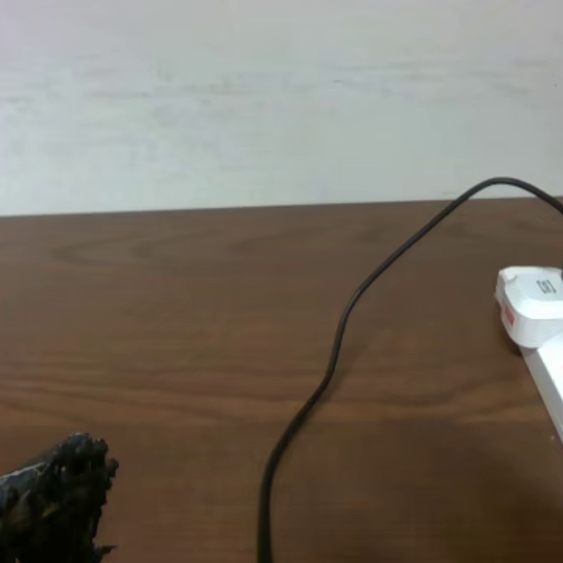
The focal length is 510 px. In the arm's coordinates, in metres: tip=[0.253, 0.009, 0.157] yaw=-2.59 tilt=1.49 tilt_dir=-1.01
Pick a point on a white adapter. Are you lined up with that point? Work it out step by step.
White adapter: pixel (559, 315)
Spot straight below the gripper: below the picture
Error right in the picture ≈ 0.135 m
Error up in the picture ≈ 0.207 m
Picture right, in the arm's axes = (cos(yaw), sin(yaw)) = (cos(-2.59), sin(-2.59)) = (-0.852, -0.524)
Picture up, in the arm's axes = (-sin(yaw), cos(yaw)) = (0.524, -0.852)
Move = error right × picture right + error up × picture up = 0.135 × (-0.852, -0.524) + 0.207 × (0.524, -0.852) = (-0.007, -0.247) m
Goal = tip + move = (0.253, 0.009) + (-0.007, -0.247) = (0.246, -0.238) m
Length of the move = √((-0.007)² + (-0.247)²) = 0.247 m
Lined up (within 0.02 m)? 0.247 ≥ 0.02, so no
